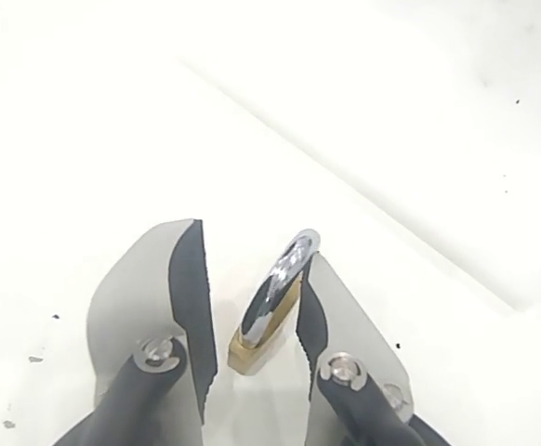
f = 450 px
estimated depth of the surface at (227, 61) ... 22.6 centimetres
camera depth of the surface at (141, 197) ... 19.0 centimetres
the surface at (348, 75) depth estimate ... 22.8 centimetres
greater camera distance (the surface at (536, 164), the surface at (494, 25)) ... The surface at (494, 25)
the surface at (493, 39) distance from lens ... 24.8 centimetres
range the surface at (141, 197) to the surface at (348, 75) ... 11.8 centimetres
